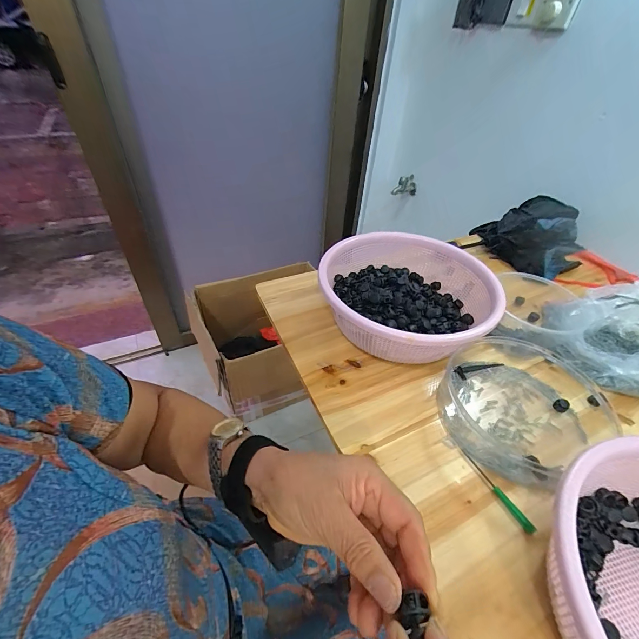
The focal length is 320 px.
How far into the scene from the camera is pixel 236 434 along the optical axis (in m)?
0.283

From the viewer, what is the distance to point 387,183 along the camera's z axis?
1248 mm

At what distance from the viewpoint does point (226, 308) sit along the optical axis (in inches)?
53.45

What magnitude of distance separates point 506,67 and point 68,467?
1.187m

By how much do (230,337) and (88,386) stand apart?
4.058 feet

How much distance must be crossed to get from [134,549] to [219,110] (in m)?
0.686

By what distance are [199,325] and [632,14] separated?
1524 millimetres

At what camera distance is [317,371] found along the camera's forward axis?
0.485m

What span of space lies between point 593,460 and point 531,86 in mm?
1037

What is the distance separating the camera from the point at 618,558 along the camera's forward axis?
1.056ft

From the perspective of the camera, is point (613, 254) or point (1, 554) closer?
point (1, 554)

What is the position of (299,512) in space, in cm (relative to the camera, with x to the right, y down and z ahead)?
(-1.3, 12.5, 20.8)

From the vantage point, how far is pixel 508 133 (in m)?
1.026

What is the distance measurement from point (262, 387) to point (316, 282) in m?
0.572

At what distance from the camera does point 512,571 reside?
312 mm

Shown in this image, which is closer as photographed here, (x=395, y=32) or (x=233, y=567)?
(x=233, y=567)

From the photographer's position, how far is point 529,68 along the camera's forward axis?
84.5 cm

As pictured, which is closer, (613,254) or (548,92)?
(548,92)

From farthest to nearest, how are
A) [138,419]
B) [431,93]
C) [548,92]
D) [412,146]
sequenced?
1. [412,146]
2. [431,93]
3. [548,92]
4. [138,419]

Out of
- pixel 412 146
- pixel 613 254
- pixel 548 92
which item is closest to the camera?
pixel 548 92

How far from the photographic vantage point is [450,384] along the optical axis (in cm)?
46.7

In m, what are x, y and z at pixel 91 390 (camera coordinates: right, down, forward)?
(-0.176, 0.055, 0.248)

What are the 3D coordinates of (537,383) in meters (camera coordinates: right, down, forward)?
(0.330, 0.096, 0.484)
